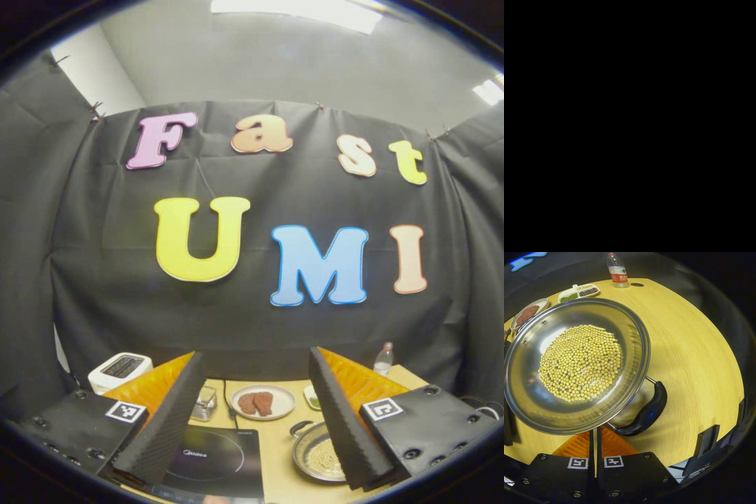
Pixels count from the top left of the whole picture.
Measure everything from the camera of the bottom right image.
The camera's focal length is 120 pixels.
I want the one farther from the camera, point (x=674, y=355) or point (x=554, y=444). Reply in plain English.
point (x=674, y=355)

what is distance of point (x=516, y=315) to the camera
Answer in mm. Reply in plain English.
I'd estimate 235 millimetres.

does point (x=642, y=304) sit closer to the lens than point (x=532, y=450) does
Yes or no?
no

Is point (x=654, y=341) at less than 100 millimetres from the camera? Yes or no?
no

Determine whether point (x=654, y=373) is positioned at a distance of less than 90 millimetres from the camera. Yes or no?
no

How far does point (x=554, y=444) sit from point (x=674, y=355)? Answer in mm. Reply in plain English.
My estimate is 326 millimetres.

